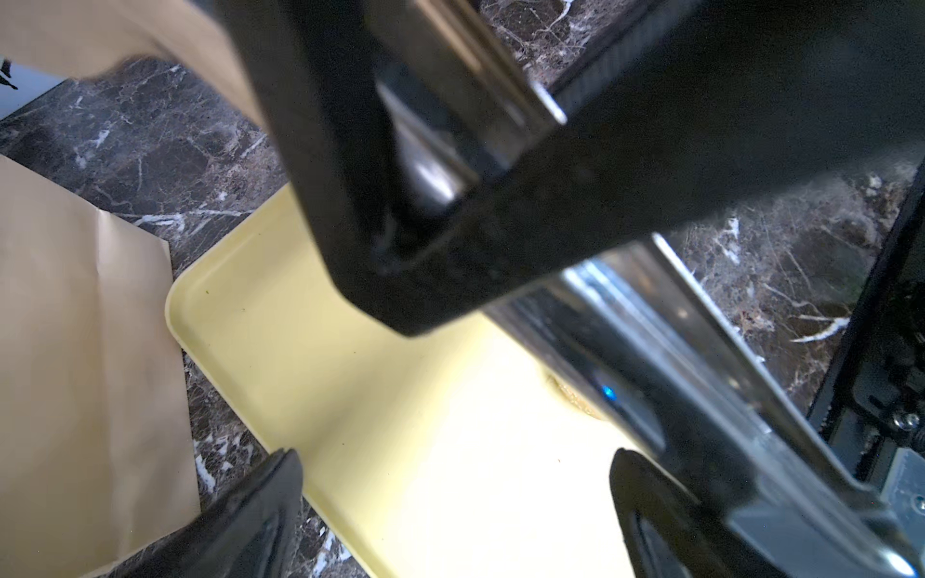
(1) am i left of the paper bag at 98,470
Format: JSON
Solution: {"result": false}
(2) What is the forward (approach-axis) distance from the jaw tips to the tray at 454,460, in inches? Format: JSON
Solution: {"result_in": 3.5}
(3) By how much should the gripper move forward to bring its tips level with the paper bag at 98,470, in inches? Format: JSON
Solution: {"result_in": 2.0}
